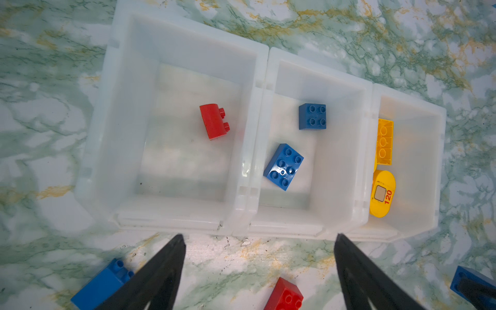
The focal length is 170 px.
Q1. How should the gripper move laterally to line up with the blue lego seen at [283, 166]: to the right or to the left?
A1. right

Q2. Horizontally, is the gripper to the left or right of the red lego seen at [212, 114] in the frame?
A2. right

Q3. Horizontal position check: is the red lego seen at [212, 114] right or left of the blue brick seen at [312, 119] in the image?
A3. left

